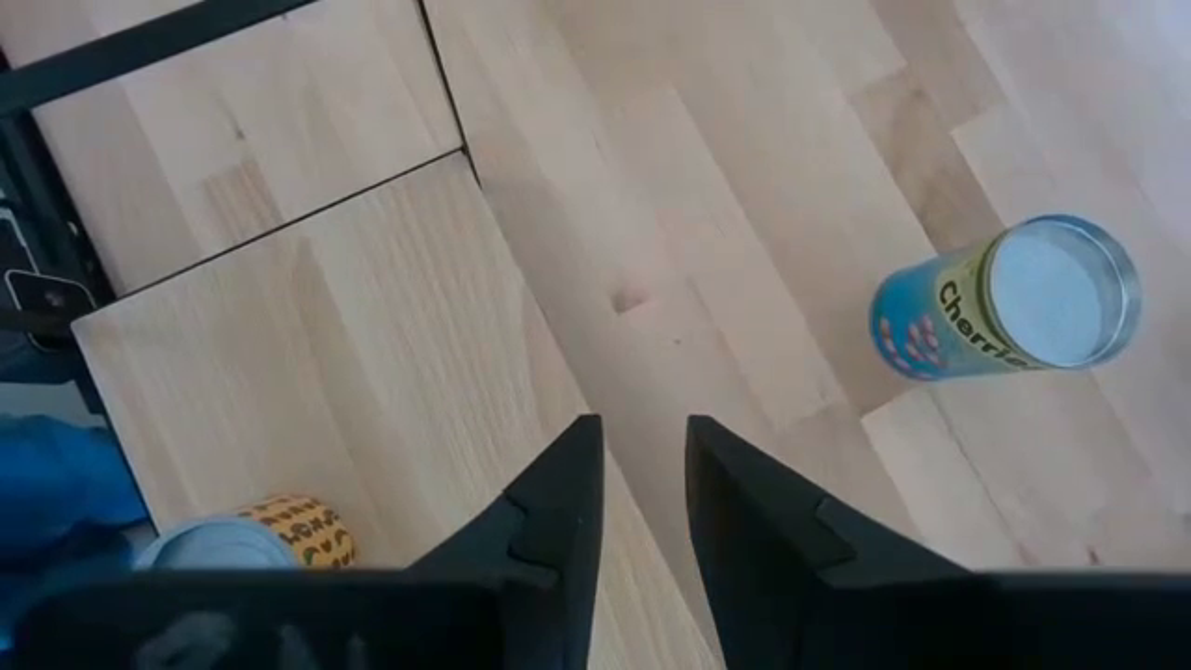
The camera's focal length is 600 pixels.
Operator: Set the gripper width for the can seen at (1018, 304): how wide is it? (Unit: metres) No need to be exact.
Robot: 0.06m
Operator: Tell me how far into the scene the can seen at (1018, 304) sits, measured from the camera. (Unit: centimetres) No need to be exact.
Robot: 25cm
